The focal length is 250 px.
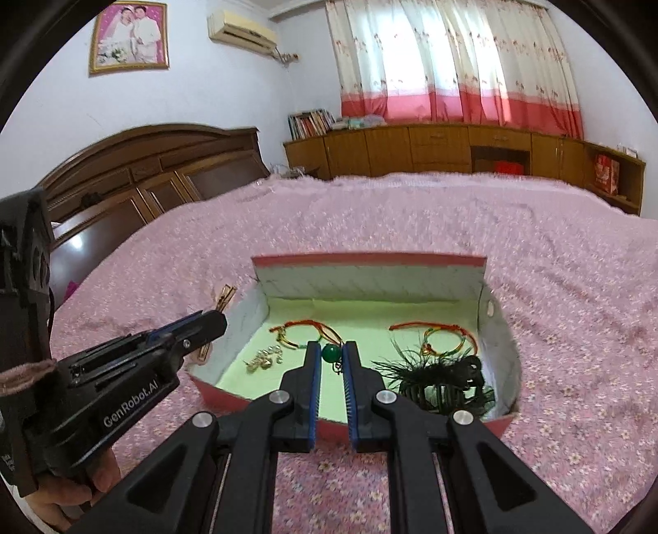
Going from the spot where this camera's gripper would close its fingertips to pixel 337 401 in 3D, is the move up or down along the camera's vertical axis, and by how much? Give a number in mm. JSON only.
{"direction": "down", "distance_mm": 66}

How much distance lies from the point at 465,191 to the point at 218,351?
856mm

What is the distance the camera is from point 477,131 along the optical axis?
1.496 metres

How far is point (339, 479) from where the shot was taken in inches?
5.77

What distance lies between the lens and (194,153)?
1160mm

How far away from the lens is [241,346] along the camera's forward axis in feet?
0.928

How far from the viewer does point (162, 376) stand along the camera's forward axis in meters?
0.089

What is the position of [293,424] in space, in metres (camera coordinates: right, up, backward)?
(-0.011, -0.043, -0.069)

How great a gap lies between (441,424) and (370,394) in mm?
28

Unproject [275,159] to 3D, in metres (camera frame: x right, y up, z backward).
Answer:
(-0.479, 1.129, -2.015)

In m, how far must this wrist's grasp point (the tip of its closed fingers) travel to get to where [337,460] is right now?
0.103

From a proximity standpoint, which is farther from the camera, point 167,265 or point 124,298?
point 167,265

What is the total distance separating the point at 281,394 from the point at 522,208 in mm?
577

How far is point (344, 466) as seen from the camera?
15.5cm

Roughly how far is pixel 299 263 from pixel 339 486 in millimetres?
230

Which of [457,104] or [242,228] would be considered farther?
[457,104]

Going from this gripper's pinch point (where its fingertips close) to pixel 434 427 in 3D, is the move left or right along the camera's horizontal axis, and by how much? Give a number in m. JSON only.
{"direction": "right", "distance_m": 0.031}

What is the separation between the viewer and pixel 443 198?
679 mm

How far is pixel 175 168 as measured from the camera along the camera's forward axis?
3.444 feet

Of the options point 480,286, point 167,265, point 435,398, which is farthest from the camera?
point 167,265

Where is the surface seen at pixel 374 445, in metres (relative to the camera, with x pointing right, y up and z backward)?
(0.013, -0.048, -0.065)

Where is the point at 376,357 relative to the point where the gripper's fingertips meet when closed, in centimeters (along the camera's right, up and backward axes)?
(4.6, -3.5, -11.4)

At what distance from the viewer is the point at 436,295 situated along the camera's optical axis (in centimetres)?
25.7

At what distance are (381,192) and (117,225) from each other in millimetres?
1054

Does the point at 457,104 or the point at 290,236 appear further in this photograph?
the point at 457,104

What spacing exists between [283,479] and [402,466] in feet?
0.517

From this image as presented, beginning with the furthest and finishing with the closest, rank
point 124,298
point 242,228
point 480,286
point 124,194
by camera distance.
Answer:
1. point 124,194
2. point 242,228
3. point 124,298
4. point 480,286
